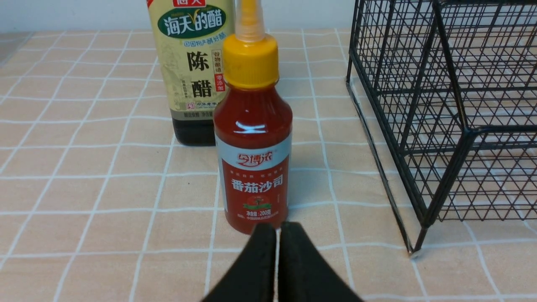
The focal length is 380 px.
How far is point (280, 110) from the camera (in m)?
0.214
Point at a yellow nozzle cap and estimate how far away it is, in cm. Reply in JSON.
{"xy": [250, 46], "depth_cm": 18.6}
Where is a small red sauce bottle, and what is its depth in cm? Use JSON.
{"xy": [252, 118], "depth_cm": 20.6}
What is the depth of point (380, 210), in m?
0.299
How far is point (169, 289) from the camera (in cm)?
24.6
